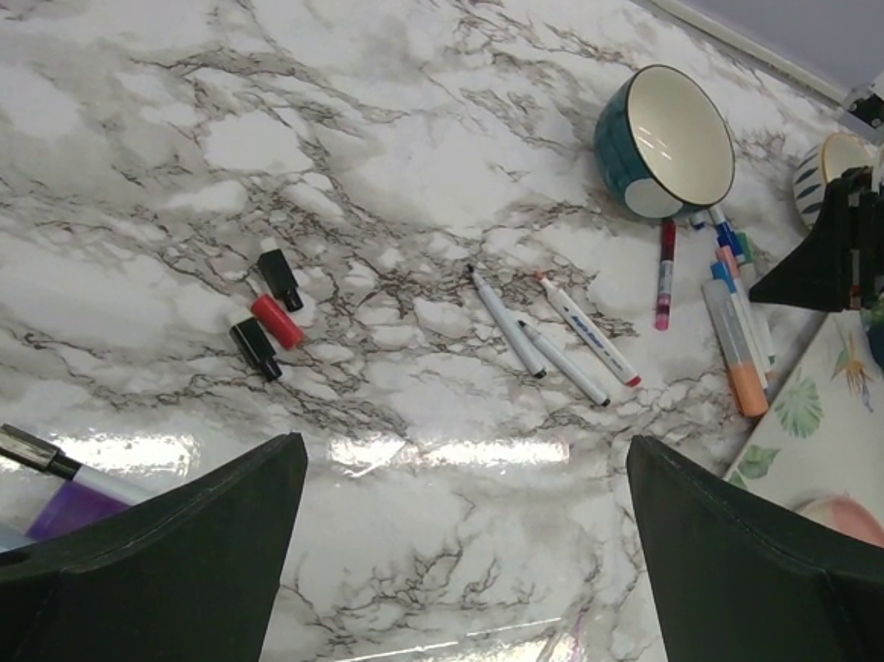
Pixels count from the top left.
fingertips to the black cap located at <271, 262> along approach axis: 168 mm
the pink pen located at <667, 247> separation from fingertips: 393 mm
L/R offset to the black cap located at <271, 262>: 111 mm to the left
